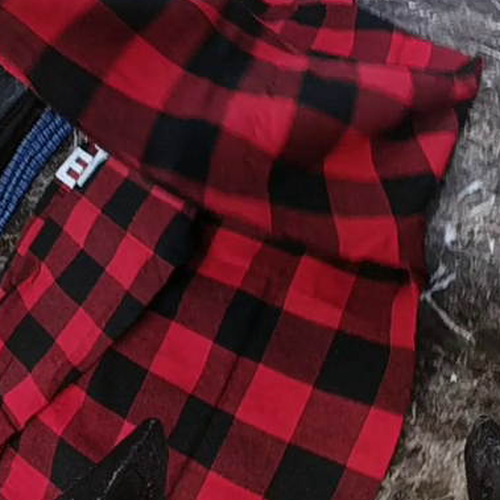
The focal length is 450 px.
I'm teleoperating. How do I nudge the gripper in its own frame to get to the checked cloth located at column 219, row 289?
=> Left: 2.7 inches; down: 3.8 inches; forward: 7.8 inches
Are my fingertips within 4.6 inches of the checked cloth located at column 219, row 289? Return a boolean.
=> False
